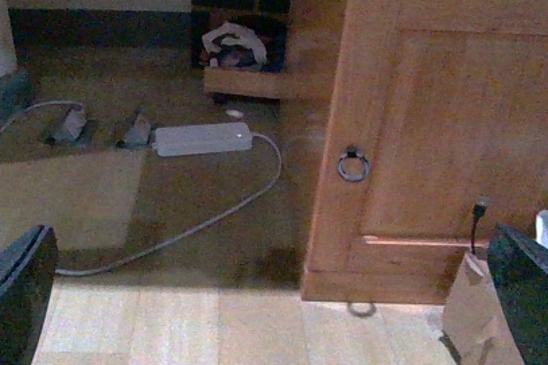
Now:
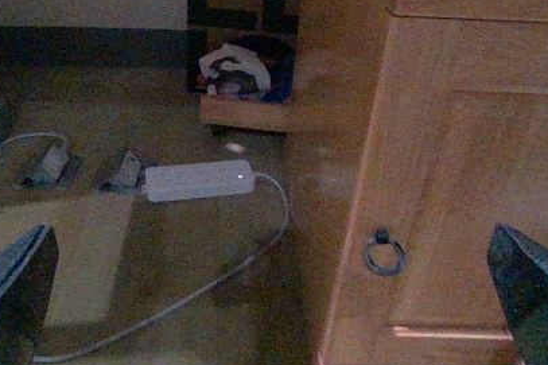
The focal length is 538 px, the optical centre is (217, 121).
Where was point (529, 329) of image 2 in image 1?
on the gripper
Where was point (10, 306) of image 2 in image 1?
on the gripper
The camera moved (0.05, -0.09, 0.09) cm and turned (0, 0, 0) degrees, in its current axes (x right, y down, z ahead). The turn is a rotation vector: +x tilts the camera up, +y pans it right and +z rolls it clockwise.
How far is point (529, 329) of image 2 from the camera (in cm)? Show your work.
Same point in image 1: it moves with the camera, so can't triangulate
Estimated depth ≈ 8.9 cm
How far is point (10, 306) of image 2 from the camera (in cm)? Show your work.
Same point in image 1: it moves with the camera, so can't triangulate
Estimated depth ≈ 8.2 cm
